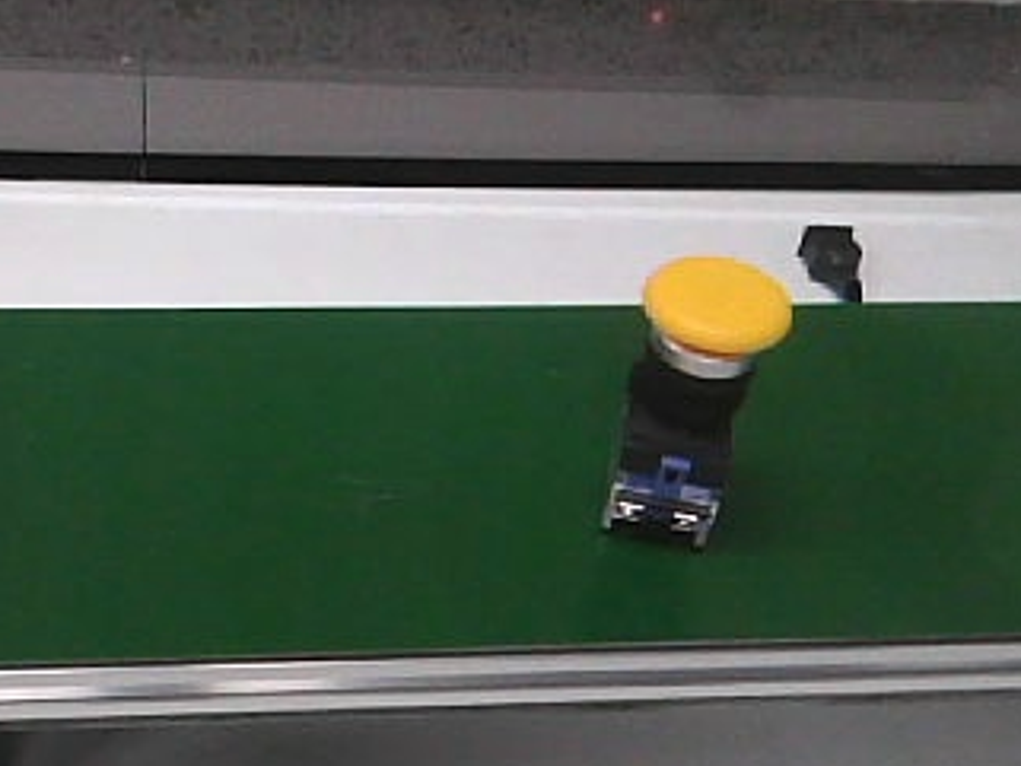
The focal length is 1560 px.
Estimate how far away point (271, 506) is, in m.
0.440
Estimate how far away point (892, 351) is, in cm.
50.8
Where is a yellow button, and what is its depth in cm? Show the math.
Position in the image: (720, 306)
Edge pixels: (647, 308), (790, 308)
Size in pixels = 790 - 647 = 143 px
Physical size: about 3.7 cm
Depth = focal length * physical size / size in pixels = 1560 * 3.7 / 143 = 40.4 cm
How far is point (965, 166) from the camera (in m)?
0.705
